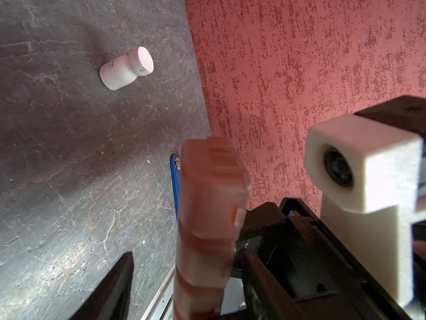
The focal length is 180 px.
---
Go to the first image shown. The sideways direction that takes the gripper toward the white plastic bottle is left.
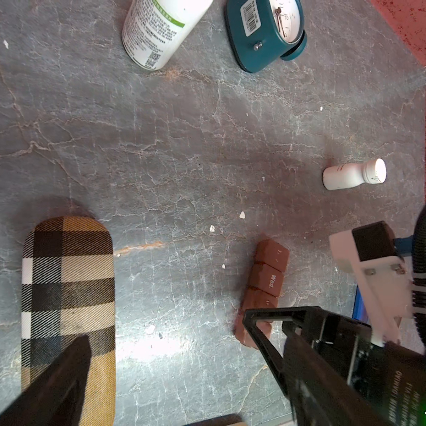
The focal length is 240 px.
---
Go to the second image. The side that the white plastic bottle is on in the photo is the right.
